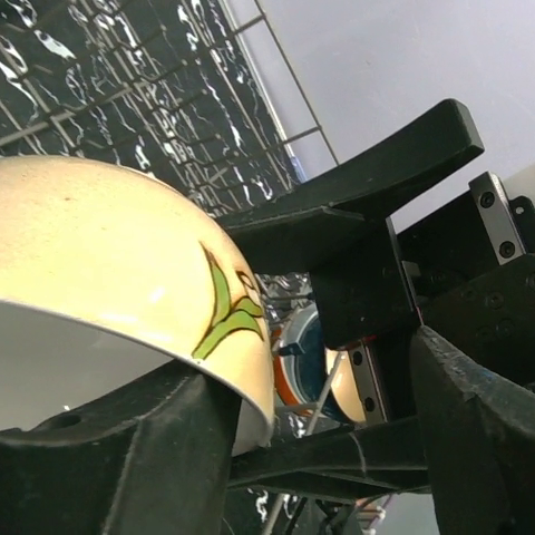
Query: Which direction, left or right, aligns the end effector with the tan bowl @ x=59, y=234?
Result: left
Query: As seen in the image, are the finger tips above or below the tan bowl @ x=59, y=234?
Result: below
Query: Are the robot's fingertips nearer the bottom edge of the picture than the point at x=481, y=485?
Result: no
